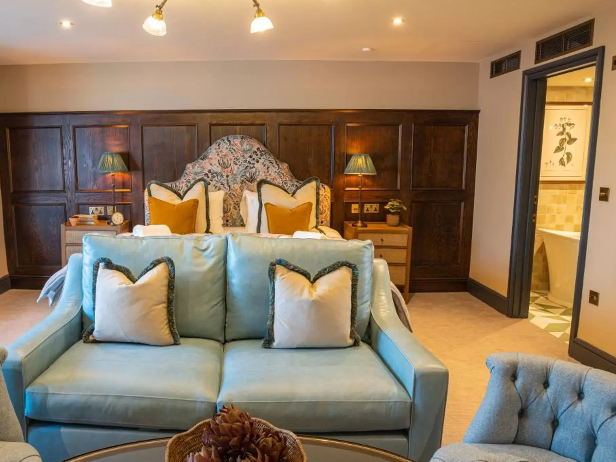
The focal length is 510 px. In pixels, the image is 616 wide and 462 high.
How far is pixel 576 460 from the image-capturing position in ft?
5.99

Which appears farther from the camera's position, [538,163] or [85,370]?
[538,163]

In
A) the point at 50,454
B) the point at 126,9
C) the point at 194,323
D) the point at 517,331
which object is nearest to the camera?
the point at 50,454

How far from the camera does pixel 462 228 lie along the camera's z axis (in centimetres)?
566

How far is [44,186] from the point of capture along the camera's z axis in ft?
16.8

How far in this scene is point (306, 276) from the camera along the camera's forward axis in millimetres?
2550

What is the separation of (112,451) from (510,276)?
161 inches

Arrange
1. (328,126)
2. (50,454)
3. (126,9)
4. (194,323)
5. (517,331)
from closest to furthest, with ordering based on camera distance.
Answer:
(50,454) < (194,323) < (126,9) < (517,331) < (328,126)

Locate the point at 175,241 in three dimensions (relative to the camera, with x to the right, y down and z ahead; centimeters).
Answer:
(-71, 5, 266)

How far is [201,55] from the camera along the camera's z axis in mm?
4916

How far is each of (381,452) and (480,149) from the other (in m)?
4.36

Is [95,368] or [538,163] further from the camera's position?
[538,163]

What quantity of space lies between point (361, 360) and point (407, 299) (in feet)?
9.98

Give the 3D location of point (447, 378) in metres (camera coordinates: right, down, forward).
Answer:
(0.54, 0.59, 2.11)

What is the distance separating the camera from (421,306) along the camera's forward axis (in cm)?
512

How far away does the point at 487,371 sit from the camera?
3.61 metres

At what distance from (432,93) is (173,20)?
2.90m

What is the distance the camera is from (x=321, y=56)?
509 cm

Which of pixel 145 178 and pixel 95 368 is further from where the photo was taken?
pixel 145 178

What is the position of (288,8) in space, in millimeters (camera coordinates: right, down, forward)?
(-142, -1471, 3434)

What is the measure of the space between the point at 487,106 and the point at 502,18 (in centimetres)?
161

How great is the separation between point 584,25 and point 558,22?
0.55 feet

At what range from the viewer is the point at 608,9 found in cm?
363
